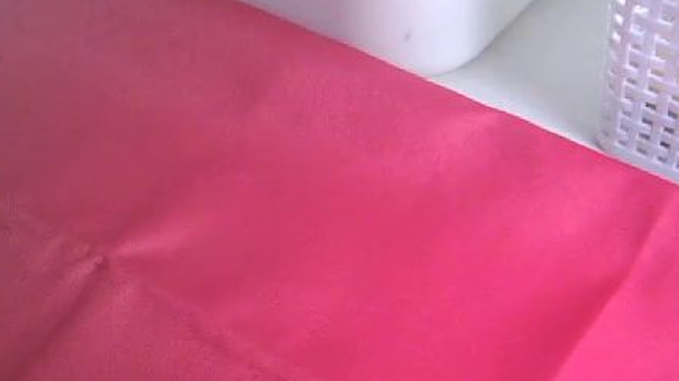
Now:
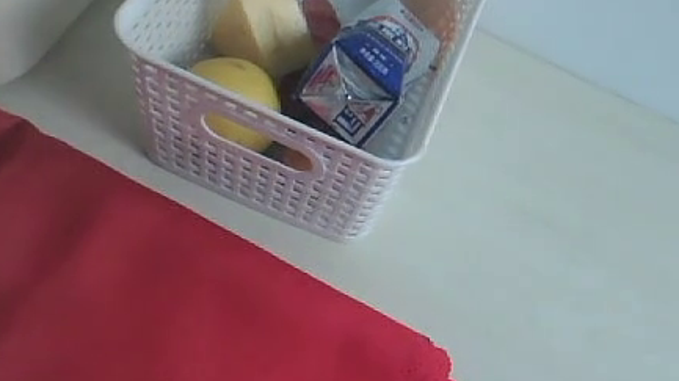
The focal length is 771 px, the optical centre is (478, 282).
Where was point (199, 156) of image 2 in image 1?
[675, 129]
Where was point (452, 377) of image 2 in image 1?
out of view
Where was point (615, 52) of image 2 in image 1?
out of view
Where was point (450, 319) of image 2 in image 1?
out of view
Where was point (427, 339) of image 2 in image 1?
out of view
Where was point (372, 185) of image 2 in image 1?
out of view
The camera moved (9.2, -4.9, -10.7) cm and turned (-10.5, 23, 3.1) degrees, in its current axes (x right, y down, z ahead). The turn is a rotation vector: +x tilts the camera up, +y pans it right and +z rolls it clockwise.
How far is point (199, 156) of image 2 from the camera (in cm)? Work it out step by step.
Same point in image 1: (675, 129)
Lens distortion: small
Corrected for the turn = (675, 129) rotated by (10.5, -23, -3.1) degrees = (349, -25)
Disparity in y = -25 - 156 = -181 px
Pixels from centre = -25 - 282 = -307 px
Depth = (focal length * move down - pixels from centre * move ahead) / disparity = (771 * (-4.9) - (-307) * (-10.7)) / (-181) = (-3777.9 - 3284.9) / (-181) = -7062.8 / (-181) = 39.0 cm
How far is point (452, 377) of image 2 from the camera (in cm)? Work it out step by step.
Same point in image 1: out of view, so can't triangulate
Estimated depth ~ 40.8 cm
